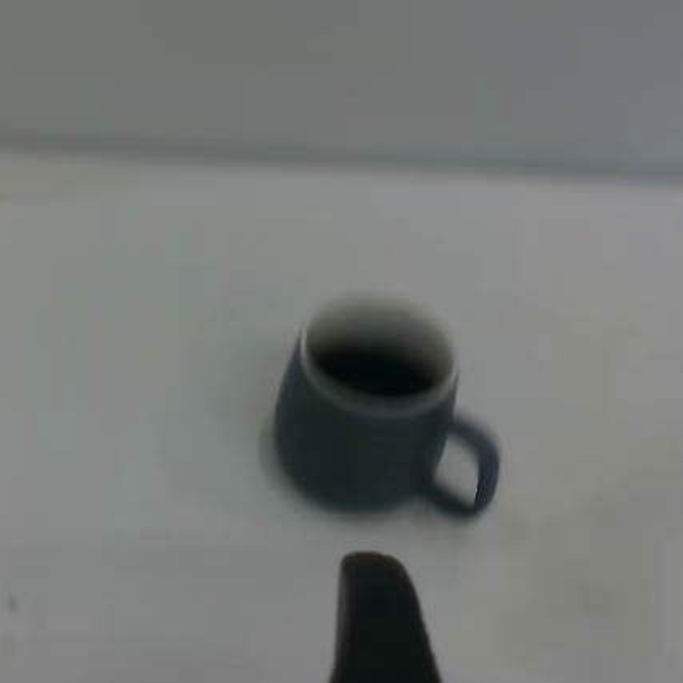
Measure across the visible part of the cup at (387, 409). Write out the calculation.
Actual span ≈ 10.8 cm
Edge pixels: (382, 507), (394, 308)
Span in the image = √((394 − 382)² + (507 − 308)²) = 199 px
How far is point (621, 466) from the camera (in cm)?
56.5
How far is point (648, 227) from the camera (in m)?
0.719
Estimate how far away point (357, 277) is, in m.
0.670
